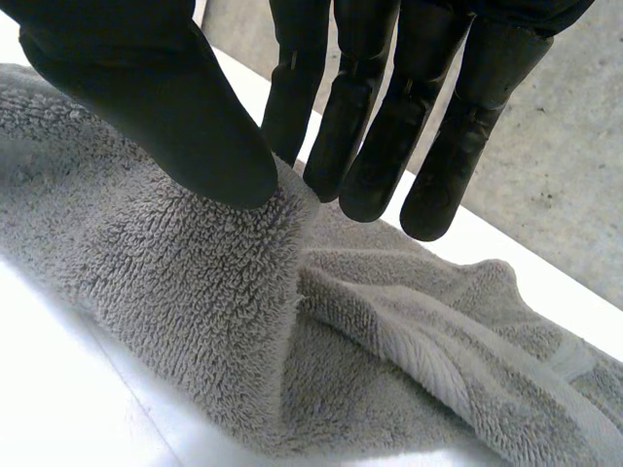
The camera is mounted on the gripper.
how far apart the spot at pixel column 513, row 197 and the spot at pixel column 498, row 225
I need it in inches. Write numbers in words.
two inches

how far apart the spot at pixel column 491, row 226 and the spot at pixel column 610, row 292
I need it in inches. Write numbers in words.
seven inches

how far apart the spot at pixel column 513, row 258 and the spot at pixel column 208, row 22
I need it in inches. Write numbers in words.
thirty-one inches

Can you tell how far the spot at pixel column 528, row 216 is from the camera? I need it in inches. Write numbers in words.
twenty-one inches

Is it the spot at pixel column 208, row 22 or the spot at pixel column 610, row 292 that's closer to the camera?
the spot at pixel column 610, row 292

